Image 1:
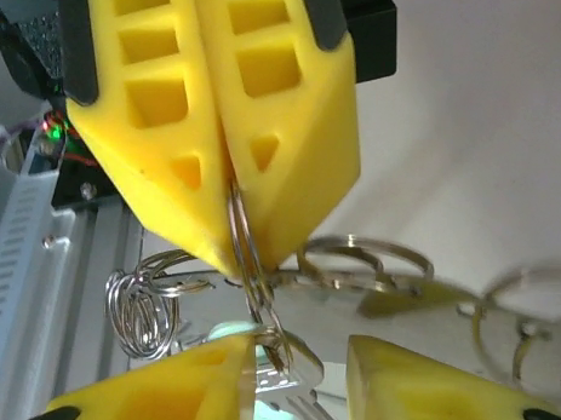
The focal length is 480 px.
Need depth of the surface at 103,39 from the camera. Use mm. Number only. 84
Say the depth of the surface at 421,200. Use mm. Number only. 342
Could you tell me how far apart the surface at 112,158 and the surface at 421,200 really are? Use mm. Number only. 294
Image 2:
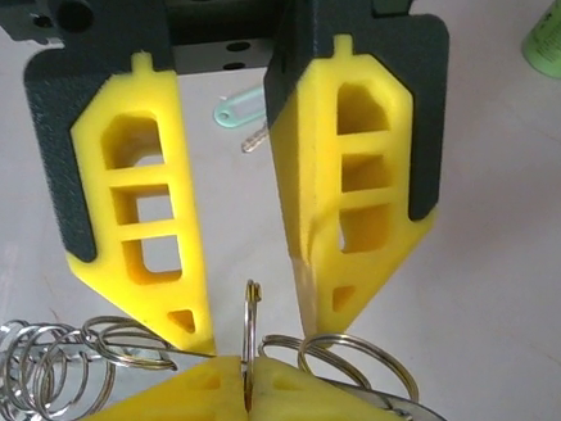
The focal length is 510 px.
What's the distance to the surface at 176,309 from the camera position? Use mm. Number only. 100
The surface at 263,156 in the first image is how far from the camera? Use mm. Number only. 76
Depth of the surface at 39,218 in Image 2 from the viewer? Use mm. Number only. 287
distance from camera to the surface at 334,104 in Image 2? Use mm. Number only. 96
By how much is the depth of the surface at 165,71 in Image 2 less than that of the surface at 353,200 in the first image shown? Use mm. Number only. 267
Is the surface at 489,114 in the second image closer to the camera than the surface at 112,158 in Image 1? No.
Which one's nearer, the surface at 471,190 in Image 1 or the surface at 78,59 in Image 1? surface at 78,59 in Image 1
